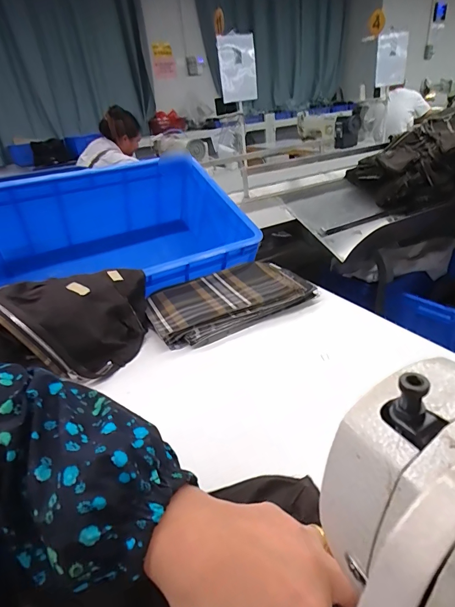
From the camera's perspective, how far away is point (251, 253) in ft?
2.53

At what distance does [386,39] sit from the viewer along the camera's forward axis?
2252 millimetres

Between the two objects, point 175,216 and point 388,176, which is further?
point 388,176

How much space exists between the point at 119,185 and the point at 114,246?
18.6 cm

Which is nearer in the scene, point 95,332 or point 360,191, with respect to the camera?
point 95,332

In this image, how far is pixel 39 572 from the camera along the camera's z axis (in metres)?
0.23

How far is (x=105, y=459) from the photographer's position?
214mm

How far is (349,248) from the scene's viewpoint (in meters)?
1.11

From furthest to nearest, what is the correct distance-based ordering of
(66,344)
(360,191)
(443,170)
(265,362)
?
(360,191) > (443,170) > (265,362) > (66,344)

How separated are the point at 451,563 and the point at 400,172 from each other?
1.29 metres

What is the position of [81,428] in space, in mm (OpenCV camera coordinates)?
(-100, 85, 242)

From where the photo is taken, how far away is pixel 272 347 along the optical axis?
58.6 centimetres

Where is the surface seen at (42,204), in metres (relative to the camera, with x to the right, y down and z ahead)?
(-0.402, -0.215, 0.768)

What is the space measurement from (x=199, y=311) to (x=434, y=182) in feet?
3.14

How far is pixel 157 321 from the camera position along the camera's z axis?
23.19 inches

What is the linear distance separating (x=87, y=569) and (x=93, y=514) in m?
0.03

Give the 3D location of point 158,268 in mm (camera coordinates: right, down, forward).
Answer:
(-127, -64, 654)

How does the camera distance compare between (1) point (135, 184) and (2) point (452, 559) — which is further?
(1) point (135, 184)

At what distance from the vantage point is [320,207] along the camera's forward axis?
1212mm

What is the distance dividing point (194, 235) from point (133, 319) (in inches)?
19.93

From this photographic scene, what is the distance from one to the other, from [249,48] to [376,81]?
3.193 feet

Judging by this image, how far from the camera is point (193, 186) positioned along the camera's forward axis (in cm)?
94.1

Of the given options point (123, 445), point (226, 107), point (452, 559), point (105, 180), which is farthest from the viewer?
point (226, 107)
